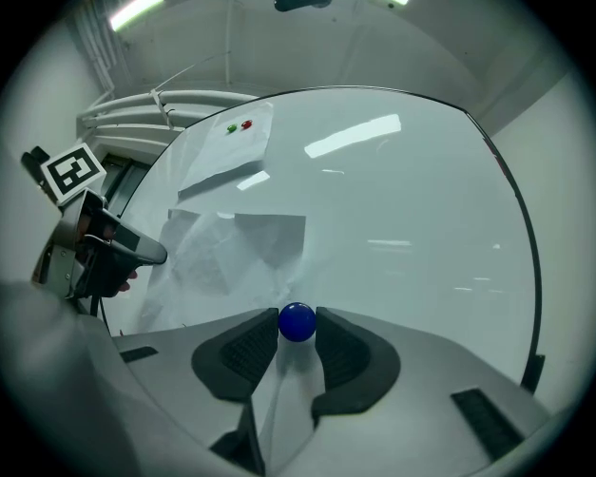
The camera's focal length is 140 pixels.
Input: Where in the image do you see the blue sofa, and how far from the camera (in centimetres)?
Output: I can't see the blue sofa here.
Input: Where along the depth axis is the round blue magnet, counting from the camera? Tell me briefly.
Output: The round blue magnet sits about 9.9cm away.
